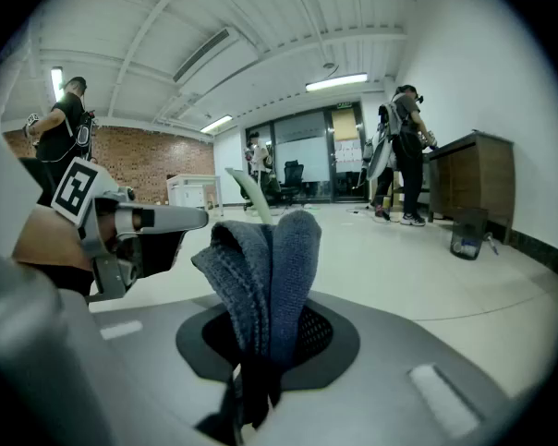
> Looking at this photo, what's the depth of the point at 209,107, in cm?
I'd say 279.1 cm.
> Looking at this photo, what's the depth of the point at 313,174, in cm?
I'd say 353.9 cm.
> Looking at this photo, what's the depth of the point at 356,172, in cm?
I'd say 303.7 cm.
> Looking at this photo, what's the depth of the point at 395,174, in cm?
I'd say 222.6 cm.
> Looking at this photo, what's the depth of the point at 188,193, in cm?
I'd say 344.5 cm.
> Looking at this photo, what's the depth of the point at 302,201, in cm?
I'd say 371.1 cm.
